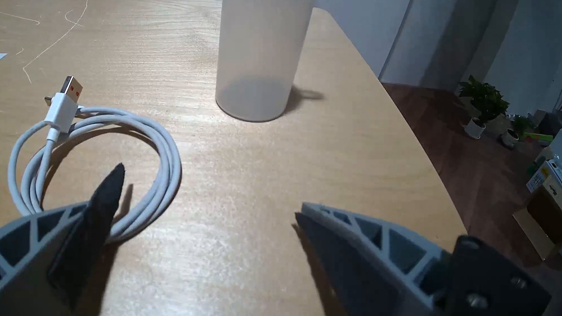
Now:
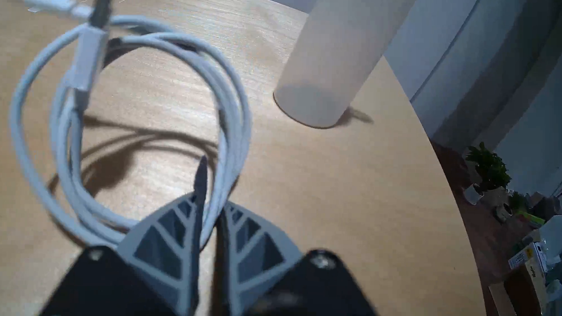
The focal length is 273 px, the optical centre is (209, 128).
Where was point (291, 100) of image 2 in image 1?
[232, 100]
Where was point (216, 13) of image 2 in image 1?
[155, 26]
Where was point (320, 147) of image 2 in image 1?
[270, 142]
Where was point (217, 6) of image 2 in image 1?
[156, 18]
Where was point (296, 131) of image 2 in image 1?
[242, 131]
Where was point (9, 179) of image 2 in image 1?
out of view
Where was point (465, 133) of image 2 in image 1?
[453, 70]
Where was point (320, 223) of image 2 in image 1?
[273, 225]
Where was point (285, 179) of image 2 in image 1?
[233, 187]
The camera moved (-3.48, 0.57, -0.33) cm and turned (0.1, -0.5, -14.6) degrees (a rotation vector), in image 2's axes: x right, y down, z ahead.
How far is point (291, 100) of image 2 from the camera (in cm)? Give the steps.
Match in image 1: (232, 100)
Lens distortion: small
With the camera's turn undone = (232, 100) rotated by (-0.1, 0.5, 14.6) degrees = (241, 107)
Parallax in x = 241 − 291 = -50 px
Pixels from centre = 241 − 209 = 32 px
Depth = (focal length × move right − pixels from centre × move ahead) ÷ parallax = (273 × (-3.48) − 32 × (-0.33)) ÷ (-50) = (-950.04 − (-10.56)) ÷ (-50) = -939.48 ÷ (-50) = 18.8 cm
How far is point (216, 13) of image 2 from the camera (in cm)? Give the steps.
Match in image 1: (155, 26)
Lens distortion: small
With the camera's turn undone = (155, 26) rotated by (-0.1, 0.5, 14.6) degrees = (185, 17)
Parallax in x = 185 − 216 = -31 px
Pixels from centre = 185 − 209 = -24 px
Depth = (focal length × move right − pixels from centre × move ahead) ÷ parallax = (273 × (-3.48) − (-24) × (-0.33)) ÷ (-31) = (-950.04 − 7.92) ÷ (-31) = -957.96 ÷ (-31) = 30.9 cm
